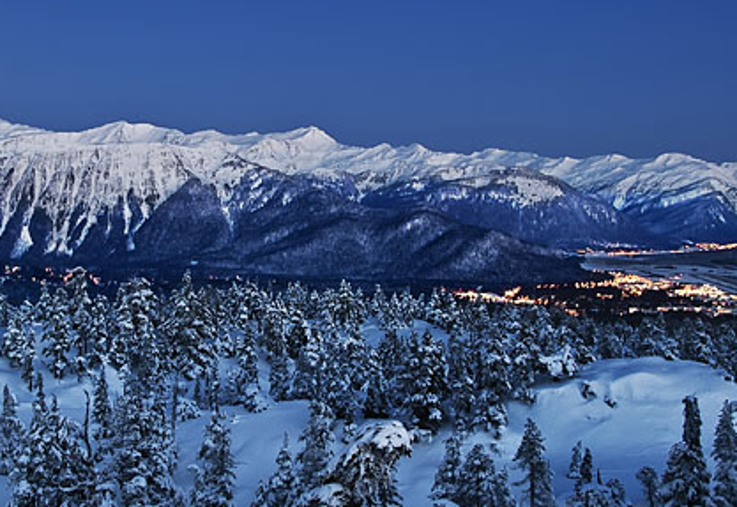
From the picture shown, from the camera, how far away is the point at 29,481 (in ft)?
187

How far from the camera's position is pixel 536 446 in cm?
6439

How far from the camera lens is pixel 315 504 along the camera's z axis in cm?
2306

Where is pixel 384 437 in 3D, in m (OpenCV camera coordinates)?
(0.29, 4.55, 21.98)

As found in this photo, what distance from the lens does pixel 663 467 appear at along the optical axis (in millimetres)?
85895

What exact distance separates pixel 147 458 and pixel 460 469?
2665 centimetres

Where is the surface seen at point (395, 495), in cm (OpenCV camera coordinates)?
(62, 689, 2547)

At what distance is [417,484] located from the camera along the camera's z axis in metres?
82.8

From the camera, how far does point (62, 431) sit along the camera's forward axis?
166 feet

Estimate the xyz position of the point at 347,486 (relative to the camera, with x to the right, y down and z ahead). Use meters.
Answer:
(-0.66, 5.98, 22.72)

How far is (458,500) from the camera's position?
60402 millimetres

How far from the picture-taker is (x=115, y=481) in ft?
111

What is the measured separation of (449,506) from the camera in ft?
151

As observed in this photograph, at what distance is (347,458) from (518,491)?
60.1 metres
